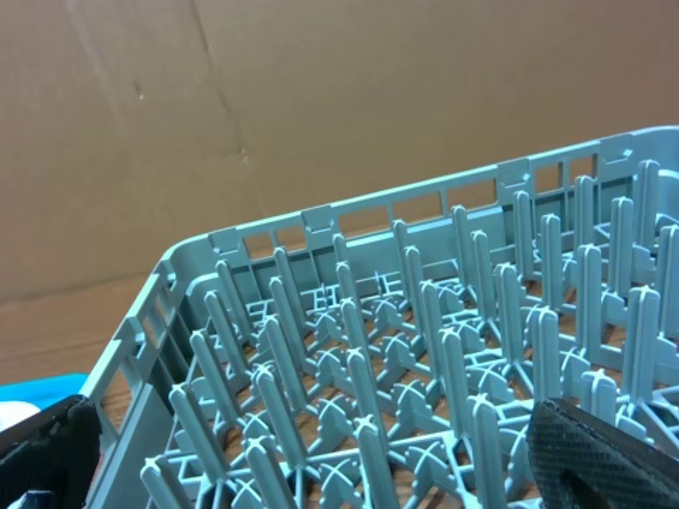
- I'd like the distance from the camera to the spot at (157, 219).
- I'd estimate 25 in.
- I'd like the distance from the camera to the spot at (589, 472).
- I'd estimate 3 in.
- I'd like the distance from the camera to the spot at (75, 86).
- I'd estimate 22 in.
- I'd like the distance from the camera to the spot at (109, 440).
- I'd estimate 10 in.
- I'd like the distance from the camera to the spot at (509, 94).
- I'd estimate 22 in.
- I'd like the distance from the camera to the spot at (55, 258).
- I'd estimate 26 in.
